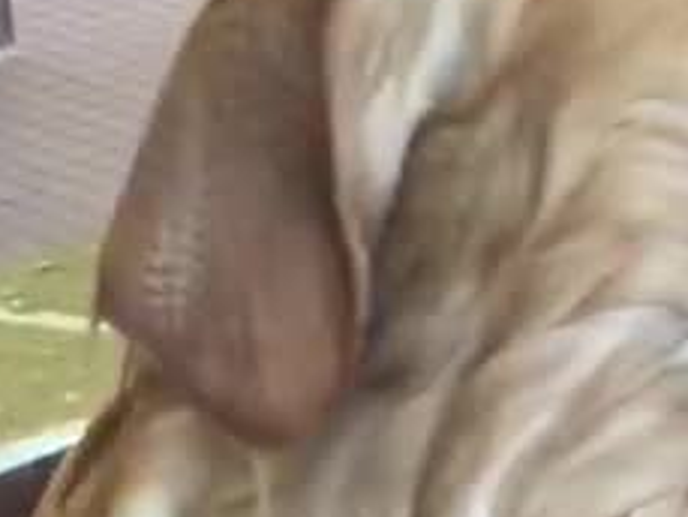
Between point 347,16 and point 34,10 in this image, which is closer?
point 347,16

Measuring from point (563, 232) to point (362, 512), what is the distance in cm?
8

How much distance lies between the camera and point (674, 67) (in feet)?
2.32

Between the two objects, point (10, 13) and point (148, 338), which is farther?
point (10, 13)

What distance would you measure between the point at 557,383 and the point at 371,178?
6 centimetres

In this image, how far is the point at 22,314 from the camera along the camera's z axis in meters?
1.12

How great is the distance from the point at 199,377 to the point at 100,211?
948mm

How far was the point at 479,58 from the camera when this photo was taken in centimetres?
72

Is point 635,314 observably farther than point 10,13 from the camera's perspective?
No

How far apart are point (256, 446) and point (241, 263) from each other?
0.05m

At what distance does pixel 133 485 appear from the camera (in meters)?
0.78

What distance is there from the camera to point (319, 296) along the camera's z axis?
0.69 m

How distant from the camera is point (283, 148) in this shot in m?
0.69

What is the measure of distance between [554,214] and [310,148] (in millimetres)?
57

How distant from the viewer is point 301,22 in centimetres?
70

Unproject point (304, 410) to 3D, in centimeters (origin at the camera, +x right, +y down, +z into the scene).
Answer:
(-1, 3, 70)

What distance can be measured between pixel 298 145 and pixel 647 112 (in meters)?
0.07

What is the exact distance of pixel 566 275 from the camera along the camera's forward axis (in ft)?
2.37

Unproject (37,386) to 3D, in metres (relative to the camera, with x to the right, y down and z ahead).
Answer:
(-0.09, 0.04, 1.06)

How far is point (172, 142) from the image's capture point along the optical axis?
2.27ft

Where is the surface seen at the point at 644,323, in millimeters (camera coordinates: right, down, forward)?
(64, 14, 730)
